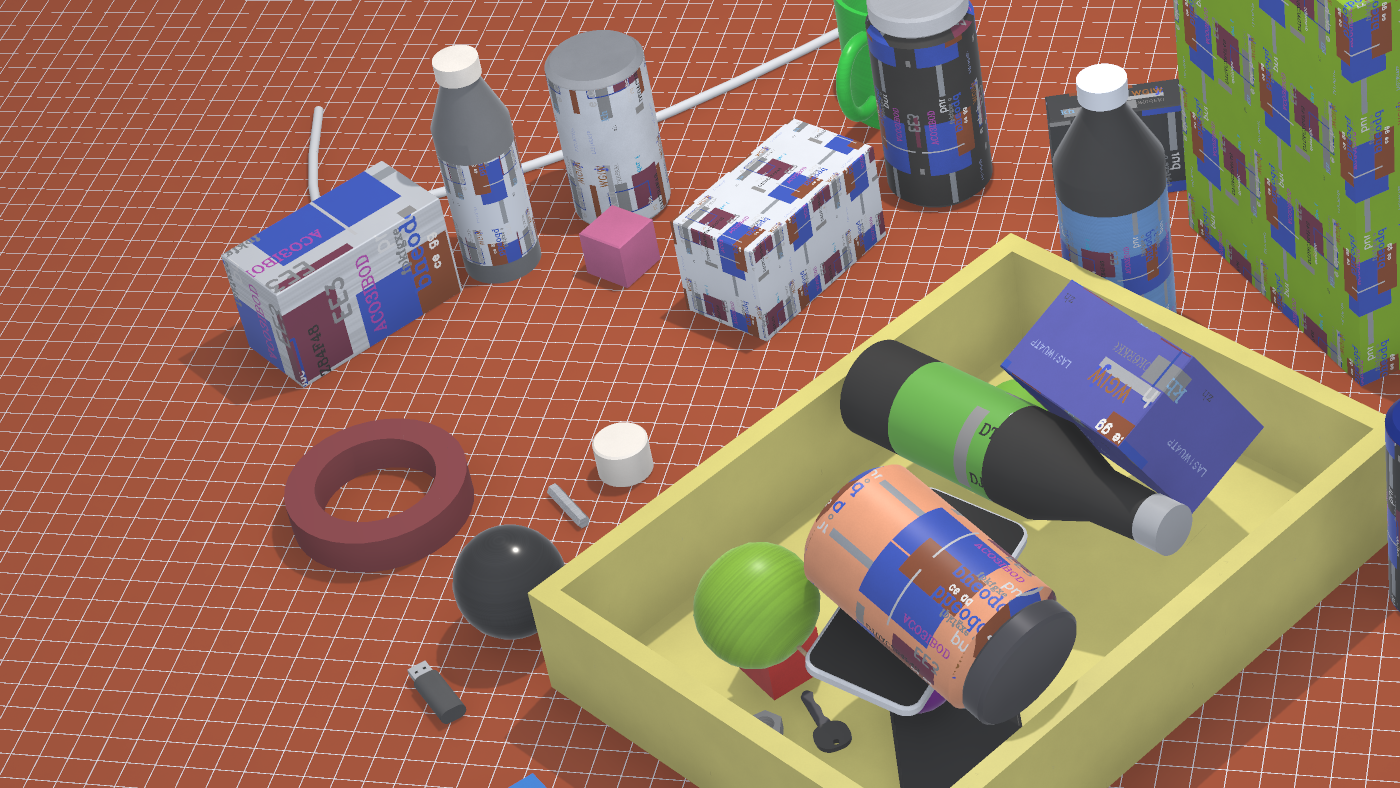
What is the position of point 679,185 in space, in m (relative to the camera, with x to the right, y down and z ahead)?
(-0.014, -0.142, 2.255)

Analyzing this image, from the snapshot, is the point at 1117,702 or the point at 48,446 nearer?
the point at 1117,702

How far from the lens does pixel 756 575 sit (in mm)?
1793

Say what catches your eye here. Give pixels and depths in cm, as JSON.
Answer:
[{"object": "bottle", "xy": [1000, 446], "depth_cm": 185.3}, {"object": "can", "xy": [607, 124], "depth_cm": 216.8}]

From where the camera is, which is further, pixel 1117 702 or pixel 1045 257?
pixel 1045 257

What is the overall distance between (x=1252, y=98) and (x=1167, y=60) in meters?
0.308

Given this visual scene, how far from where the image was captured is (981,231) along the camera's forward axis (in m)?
2.166

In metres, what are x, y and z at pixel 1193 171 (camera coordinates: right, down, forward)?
(0.312, -0.141, 2.098)

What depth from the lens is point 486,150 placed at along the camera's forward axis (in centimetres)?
213.5

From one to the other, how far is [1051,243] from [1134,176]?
19.2 centimetres

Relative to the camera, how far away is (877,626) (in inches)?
69.24

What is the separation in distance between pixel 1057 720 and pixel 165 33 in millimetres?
1073

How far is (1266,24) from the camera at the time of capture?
192.1 cm

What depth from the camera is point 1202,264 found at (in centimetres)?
210.6

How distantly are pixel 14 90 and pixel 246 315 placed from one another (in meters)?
0.416

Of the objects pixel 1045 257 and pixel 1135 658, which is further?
pixel 1045 257

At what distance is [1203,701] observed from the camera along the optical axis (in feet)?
5.957

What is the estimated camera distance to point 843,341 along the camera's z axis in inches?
82.74
